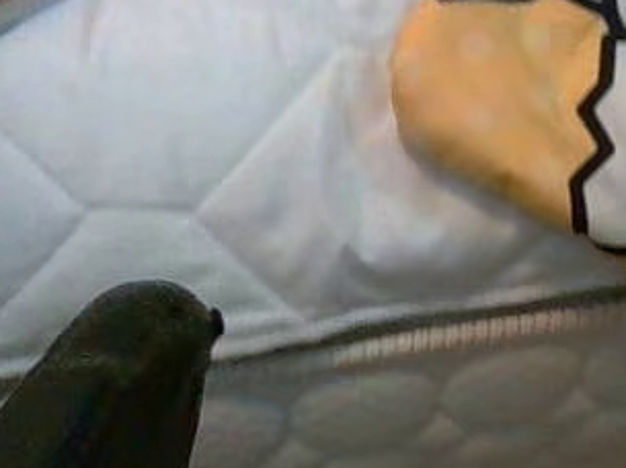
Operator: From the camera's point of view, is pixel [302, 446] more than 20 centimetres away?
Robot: Yes
